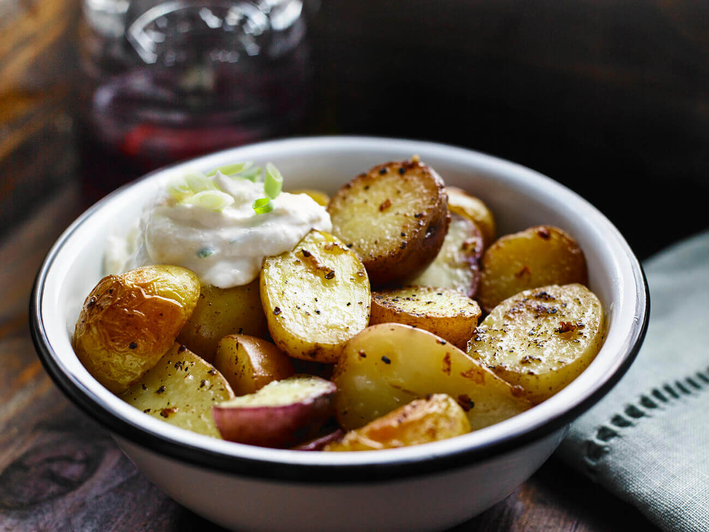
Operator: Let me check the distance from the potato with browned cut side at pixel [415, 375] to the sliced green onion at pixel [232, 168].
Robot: around 103 mm
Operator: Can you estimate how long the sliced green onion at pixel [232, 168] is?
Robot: around 15 mm
